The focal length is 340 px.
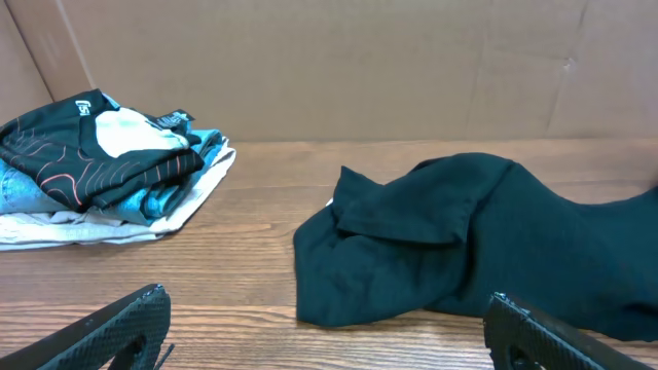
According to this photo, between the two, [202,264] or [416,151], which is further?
[416,151]

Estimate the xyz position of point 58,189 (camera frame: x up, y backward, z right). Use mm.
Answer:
(-3, -323, -266)

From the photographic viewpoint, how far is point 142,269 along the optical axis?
1.119 ft

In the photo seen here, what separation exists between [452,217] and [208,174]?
1.149 ft

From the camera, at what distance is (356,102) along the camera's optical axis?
0.580 meters

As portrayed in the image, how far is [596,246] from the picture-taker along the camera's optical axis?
0.235 meters

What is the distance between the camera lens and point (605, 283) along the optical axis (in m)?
0.232

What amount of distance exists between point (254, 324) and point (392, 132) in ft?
1.403

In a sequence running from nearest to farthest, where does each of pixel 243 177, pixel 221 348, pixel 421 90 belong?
1. pixel 221 348
2. pixel 243 177
3. pixel 421 90

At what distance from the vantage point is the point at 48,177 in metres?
0.329

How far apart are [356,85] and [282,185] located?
0.720ft

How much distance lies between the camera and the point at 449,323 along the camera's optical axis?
27.8 cm

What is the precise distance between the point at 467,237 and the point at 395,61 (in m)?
0.378

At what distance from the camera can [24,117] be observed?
15.23 inches

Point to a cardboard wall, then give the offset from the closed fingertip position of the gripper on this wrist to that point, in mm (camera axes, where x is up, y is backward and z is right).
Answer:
(359,62), offset (236, -449, 48)

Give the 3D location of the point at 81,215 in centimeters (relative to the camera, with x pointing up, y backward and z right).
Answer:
(-3.2, -36.4, -27.4)

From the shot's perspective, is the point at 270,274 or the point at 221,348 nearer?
the point at 221,348

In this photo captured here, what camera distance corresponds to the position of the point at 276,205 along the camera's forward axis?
43.9 cm
